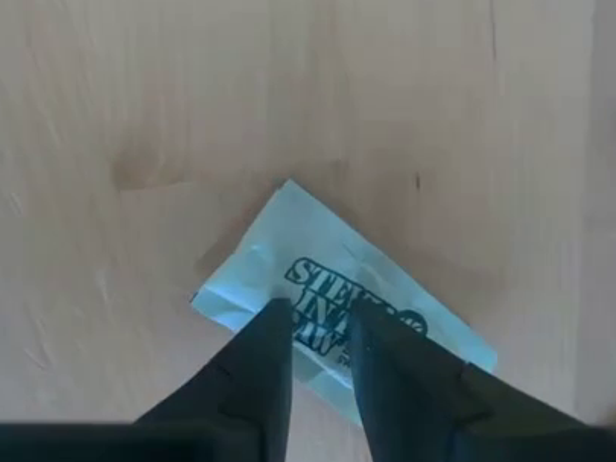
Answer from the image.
<question>Quick sanity check: the surface at 233,341 more than 5 cm out from the camera? Answer yes or no.</question>
<answer>yes</answer>
<question>What is the true 3D distance from the surface at 169,38 to the surface at 513,163, in centimetres?</question>
<answer>6.3 cm</answer>
<question>Depth reading at the surface at 207,195, in centimetres?</question>
<answer>8.7 cm</answer>
<question>How far does the surface at 169,38 lie from the point of view of this shot, in centimetres?</question>
<answer>7.9 cm</answer>
